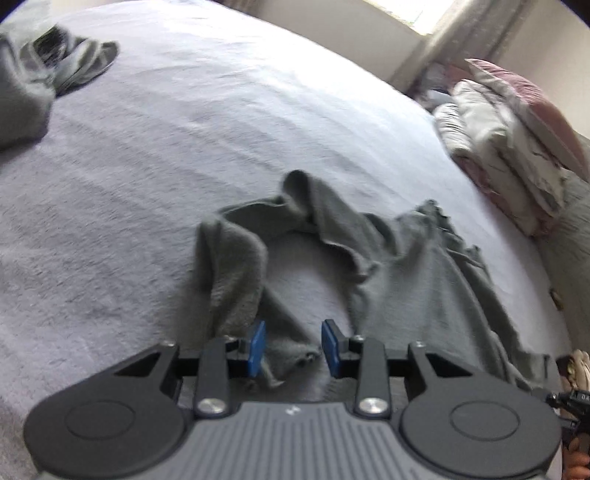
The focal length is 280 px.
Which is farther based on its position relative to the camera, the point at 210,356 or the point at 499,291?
the point at 499,291

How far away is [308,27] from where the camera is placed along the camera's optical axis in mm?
1689

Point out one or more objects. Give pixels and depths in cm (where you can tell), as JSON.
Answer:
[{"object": "pink pillow", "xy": [536, 105]}, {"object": "pale grey bed cover", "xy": [148, 185], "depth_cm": 19.5}]

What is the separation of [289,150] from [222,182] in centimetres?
11.6

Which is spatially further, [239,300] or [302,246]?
[302,246]

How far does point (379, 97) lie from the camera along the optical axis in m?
0.794

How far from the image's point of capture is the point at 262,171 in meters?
0.266

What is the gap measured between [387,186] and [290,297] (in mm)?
267

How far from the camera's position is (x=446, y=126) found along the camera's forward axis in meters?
0.869

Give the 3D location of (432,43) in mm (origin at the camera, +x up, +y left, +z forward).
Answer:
(1687, -1090, 1439)

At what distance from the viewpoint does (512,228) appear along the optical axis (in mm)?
700

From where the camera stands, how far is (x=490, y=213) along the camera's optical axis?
2.091 feet

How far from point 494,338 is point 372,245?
0.205 meters

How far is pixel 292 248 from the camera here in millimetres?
224

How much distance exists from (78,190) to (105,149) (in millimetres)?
56

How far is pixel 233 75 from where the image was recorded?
391mm

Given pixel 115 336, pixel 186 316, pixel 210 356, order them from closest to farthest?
pixel 210 356 < pixel 115 336 < pixel 186 316

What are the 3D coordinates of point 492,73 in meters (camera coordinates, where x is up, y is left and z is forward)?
(0.731, -0.784, 0.672)
